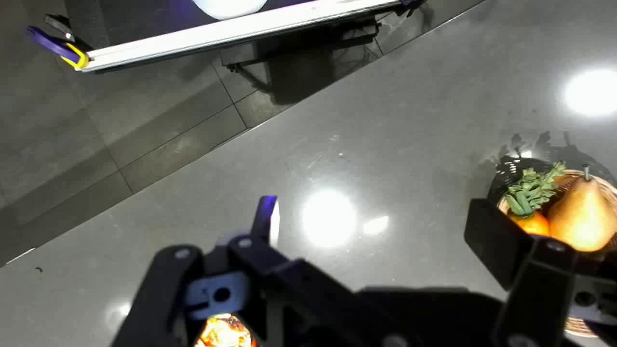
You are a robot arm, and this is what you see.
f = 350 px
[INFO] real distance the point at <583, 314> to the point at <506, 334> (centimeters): 6.5
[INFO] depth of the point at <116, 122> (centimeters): 154.2
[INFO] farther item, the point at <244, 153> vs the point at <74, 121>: point at <74, 121>
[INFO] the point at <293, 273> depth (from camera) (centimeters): 9.1
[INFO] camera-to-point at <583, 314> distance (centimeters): 11.3
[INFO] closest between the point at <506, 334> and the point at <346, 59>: point at <506, 334>
